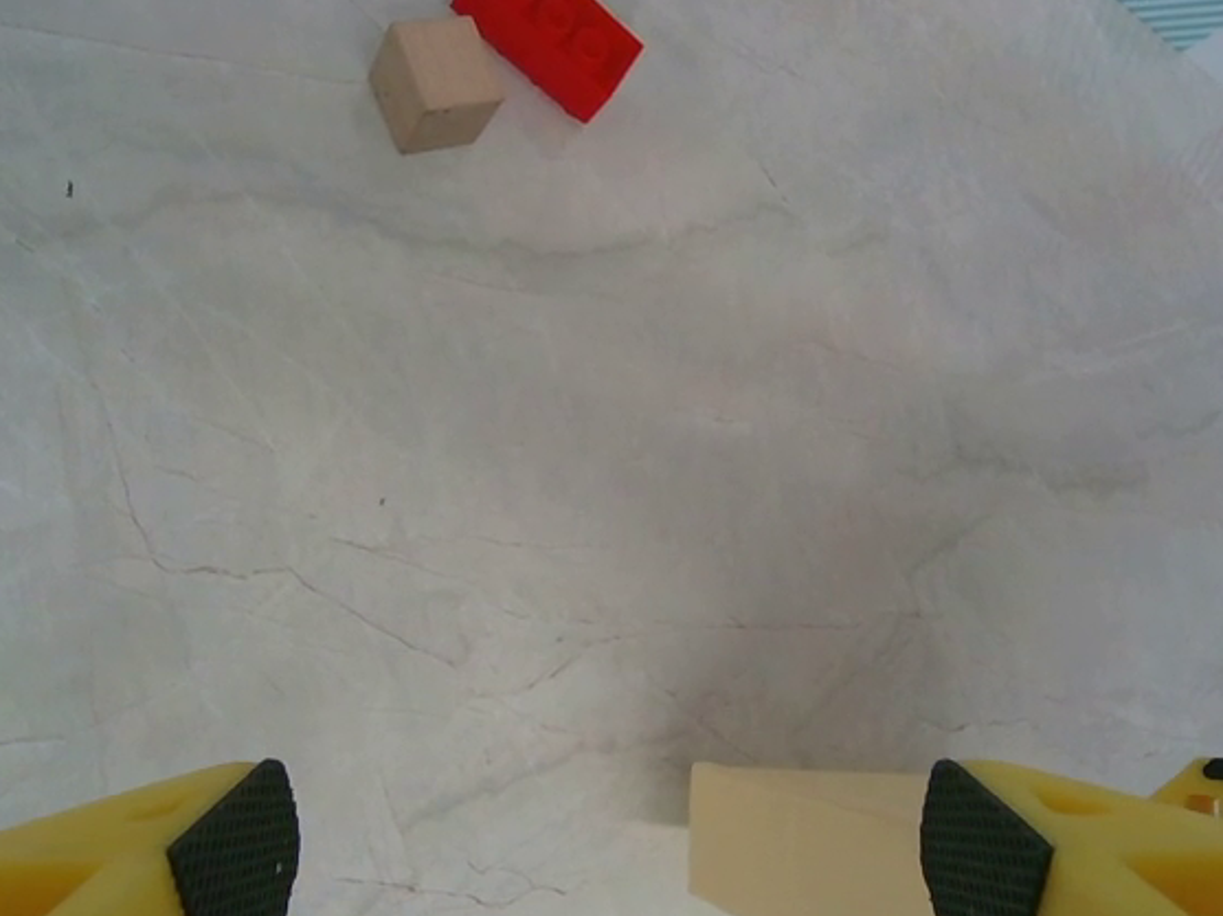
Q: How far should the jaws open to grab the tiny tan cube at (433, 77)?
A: Just about 1.5 inches.
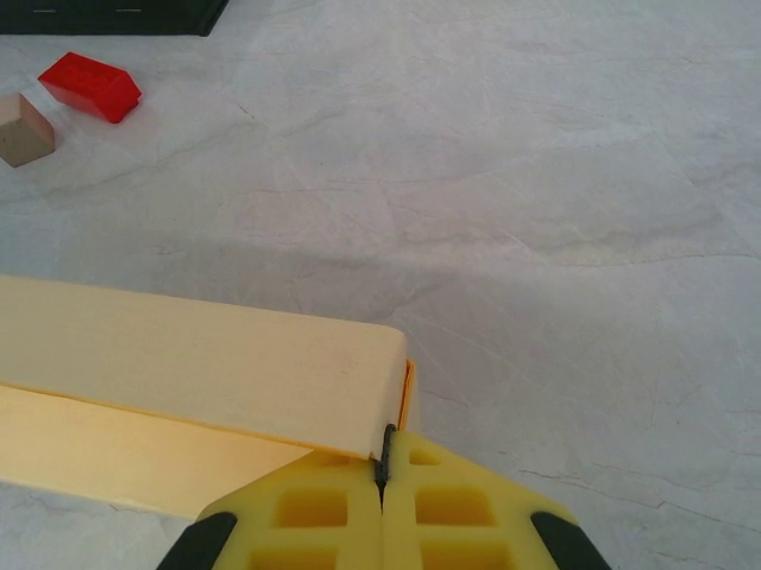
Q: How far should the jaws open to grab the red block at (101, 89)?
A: Just about 1.4 inches.
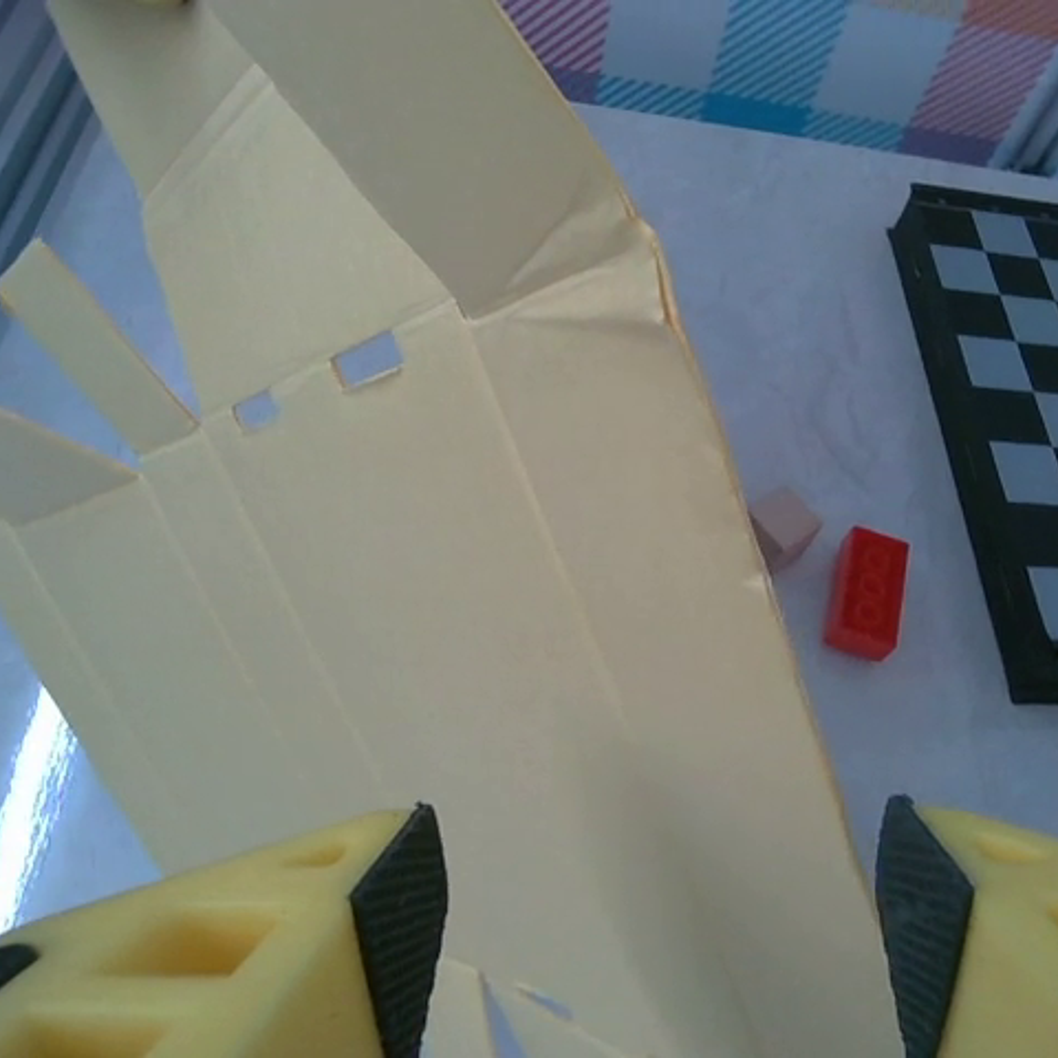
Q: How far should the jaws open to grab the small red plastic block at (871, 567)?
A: Just about 1.4 inches.
